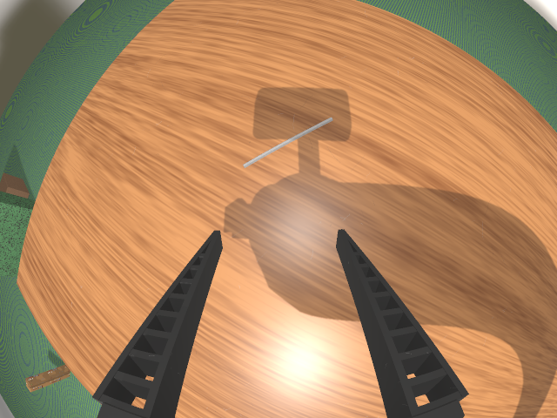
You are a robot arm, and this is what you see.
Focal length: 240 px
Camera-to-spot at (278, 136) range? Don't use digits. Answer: Eighteen centimetres.
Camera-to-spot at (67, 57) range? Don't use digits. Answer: One hundred thirty-two centimetres.
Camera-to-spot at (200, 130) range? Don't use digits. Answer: Eighteen centimetres.
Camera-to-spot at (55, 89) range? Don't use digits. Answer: One hundred twenty-three centimetres.
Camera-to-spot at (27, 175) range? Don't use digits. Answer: One hundred nine centimetres.
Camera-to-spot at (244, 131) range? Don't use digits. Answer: Eighteen centimetres.
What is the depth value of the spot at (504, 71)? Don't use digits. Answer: Eighty-four centimetres.
